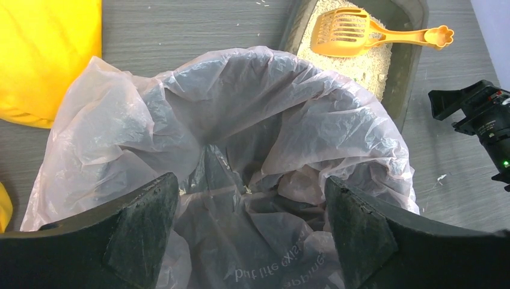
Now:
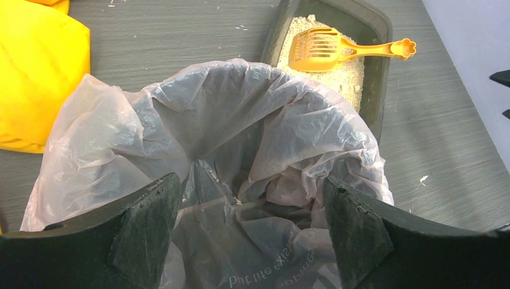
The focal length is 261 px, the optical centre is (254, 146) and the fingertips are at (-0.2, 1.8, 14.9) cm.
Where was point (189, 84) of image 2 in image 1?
[205, 74]
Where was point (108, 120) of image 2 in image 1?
[115, 113]
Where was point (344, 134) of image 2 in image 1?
[373, 139]
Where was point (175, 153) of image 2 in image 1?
[186, 145]
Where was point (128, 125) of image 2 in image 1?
[137, 120]
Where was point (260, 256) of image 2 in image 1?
[268, 251]
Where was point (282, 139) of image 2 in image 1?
[302, 137]
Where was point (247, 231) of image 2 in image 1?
[256, 223]
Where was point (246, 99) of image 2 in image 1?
[266, 90]
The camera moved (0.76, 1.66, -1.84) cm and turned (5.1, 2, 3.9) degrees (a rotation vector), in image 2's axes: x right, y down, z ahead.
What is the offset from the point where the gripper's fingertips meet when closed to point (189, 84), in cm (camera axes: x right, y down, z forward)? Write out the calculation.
In image 1: (205, 74)
Lens distortion: small
With the camera's turn undone = (205, 74) rotated by (-5.1, -2, -3.9) degrees = (193, 102)
Shift in y = 102 - 84 = 18 px
Pixels from centre = 102 - 146 = -44 px
Depth = (focal length · move down - pixels from centre · move ahead) / shift = (261 · 1.66 - (-44) · (-1.84)) / 18 = (433.26 - 80.96) / 18 = 352.3 / 18 = 19.6 cm
Right of the camera = (x - centre x) · depth / focal length = (189 - 254) · 19.6 / 261 = -4.9 cm
Down from the camera = (y - centre y) · depth / focal length = (84 - 146) · 19.6 / 261 = -4.7 cm
Offset = (right, down, depth) - fingertips = (-4.9, -4.7, 19.6) - (-0.2, 1.8, 14.9) = (-4.7, -6.5, 4.7) cm
If I closed now, would that point be between the fingertips? no
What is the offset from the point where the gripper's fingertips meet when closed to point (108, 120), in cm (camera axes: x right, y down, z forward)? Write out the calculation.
In image 1: (115, 113)
Lens distortion: small
With the camera's turn undone = (115, 113) rotated by (-5.1, -2, -3.9) degrees = (103, 146)
Shift in y = 146 - 120 = 26 px
Pixels from centre = 146 - 146 = 0 px
Depth = (focal length · move down - pixels from centre · move ahead) / shift = (261 · 1.66 - 0 · (-1.84)) / 26 = (433.26 - 0) / 26 = 433.26 / 26 = 16.7 cm
Right of the camera ≈ -9.5 cm
Down from the camera ≈ -1.7 cm
Offset = (right, down, depth) - fingertips = (-9.5, -1.7, 16.7) - (-0.2, 1.8, 14.9) = (-9.3, -3.5, 1.8) cm
If I closed now, would that point be between the fingertips? no
